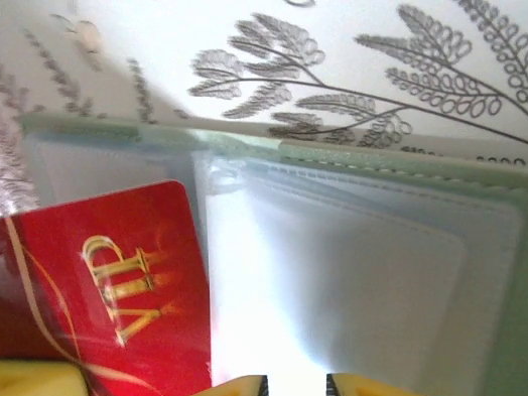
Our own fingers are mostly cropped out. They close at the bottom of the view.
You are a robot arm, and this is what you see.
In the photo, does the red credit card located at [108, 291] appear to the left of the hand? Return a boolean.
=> true
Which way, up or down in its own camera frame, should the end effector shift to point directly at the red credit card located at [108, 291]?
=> up
